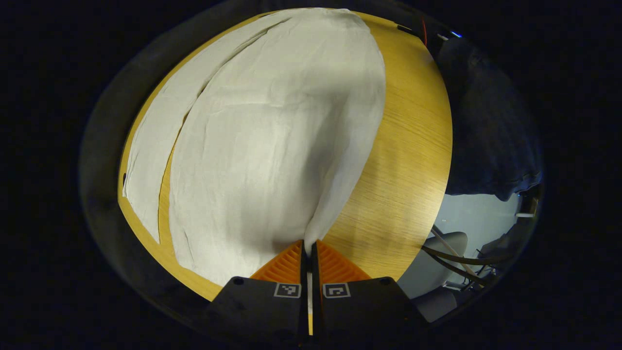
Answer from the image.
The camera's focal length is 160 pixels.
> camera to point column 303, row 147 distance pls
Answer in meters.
0.136 metres.
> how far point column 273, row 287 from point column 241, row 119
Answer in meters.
0.167 metres.
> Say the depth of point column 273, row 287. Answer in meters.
0.061 metres.
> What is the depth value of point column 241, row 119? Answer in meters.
0.143 metres.
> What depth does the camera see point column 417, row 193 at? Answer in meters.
0.127 metres.
